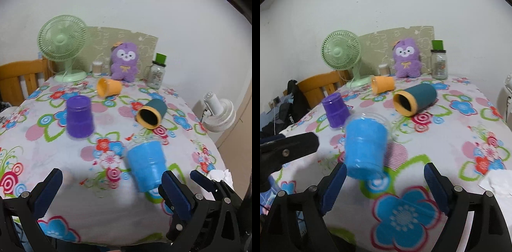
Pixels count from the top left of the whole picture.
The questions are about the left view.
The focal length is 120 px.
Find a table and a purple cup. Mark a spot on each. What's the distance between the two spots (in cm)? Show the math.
Table: at (51, 155), depth ≈ 22.3 cm
Purple cup: at (79, 116), depth ≈ 22.5 cm
Gap across the image ≈ 9.9 cm
Depth gap = 22.5 − 22.3 = 0.2 cm
Distance = √(gap across the image² + depth gap²) = √(9.9² + 0.2²) = 9.9 cm
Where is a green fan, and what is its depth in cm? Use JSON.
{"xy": [63, 46], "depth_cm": 34.8}
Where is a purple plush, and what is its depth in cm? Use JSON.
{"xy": [124, 62], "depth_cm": 50.2}
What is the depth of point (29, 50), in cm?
46.4
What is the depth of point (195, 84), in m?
0.638
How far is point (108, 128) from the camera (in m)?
0.299
